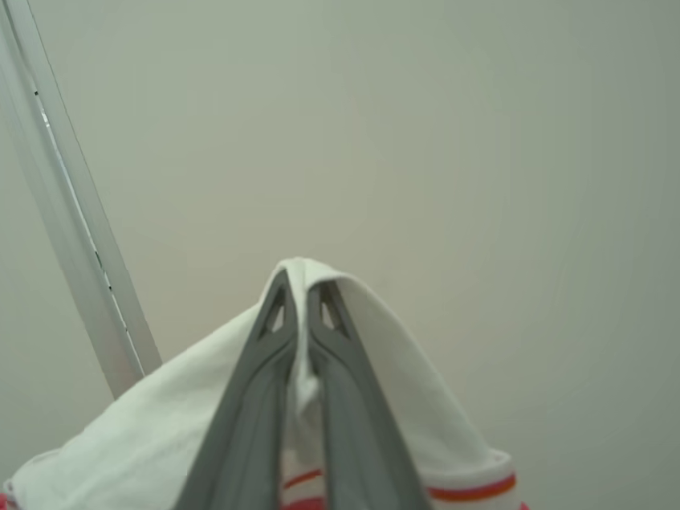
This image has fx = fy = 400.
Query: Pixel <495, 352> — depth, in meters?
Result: 0.430 meters
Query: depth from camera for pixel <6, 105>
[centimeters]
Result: 41.7 centimeters
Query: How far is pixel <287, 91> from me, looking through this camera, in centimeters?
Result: 40.9 centimeters
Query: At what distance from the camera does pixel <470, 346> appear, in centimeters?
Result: 43.1 centimeters
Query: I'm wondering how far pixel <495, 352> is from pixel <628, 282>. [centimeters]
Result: 14.3 centimeters
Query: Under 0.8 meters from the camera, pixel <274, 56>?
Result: yes
